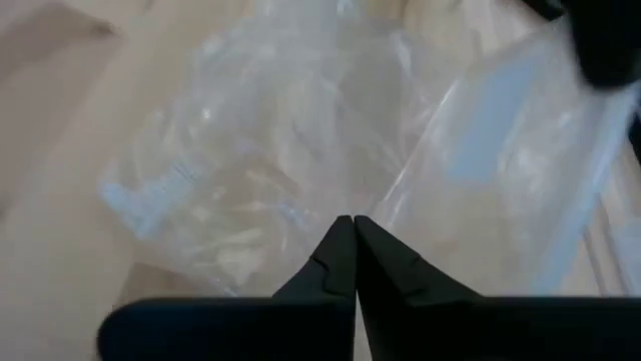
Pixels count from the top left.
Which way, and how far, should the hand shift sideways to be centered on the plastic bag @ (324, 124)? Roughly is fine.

Left by 9 mm.

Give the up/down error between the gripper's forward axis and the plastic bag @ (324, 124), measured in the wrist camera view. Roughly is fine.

Up by 16 mm.

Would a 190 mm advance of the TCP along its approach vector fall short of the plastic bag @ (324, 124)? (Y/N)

N.

